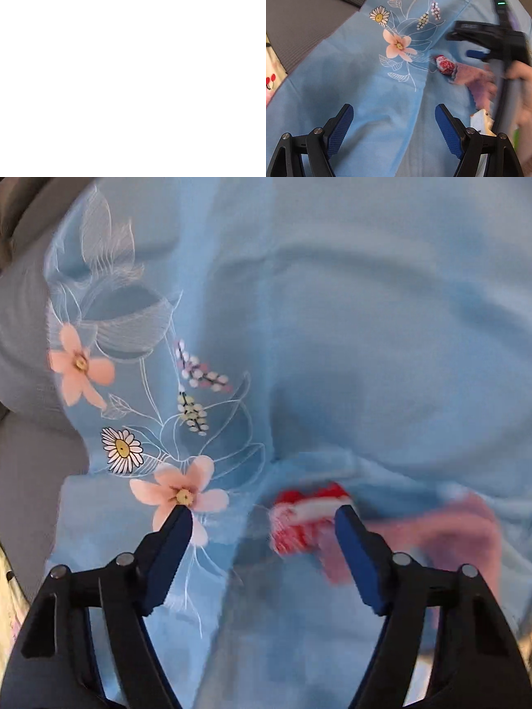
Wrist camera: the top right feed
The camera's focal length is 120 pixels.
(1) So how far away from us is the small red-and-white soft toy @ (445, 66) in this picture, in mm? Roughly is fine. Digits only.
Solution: 297
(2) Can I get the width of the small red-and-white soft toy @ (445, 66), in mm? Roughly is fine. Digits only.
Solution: 39
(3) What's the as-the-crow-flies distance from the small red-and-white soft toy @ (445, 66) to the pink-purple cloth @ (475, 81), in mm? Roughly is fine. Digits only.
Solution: 116
